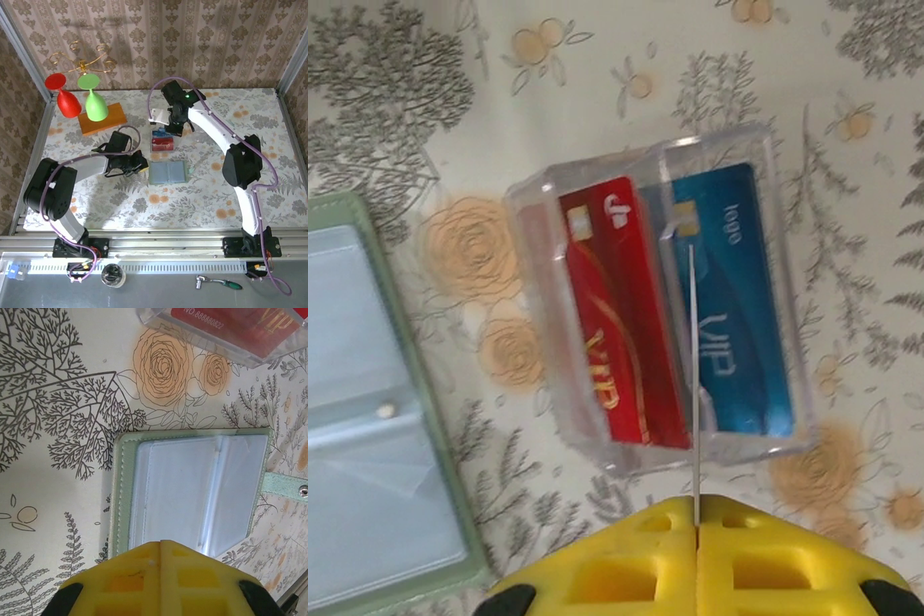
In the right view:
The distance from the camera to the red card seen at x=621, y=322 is 17.6 centimetres.
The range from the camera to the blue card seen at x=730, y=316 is 17.2 centimetres.
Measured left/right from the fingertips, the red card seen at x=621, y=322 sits 2.3 centimetres left.
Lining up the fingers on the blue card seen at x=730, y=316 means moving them 1.3 centimetres right and 0.1 centimetres up.
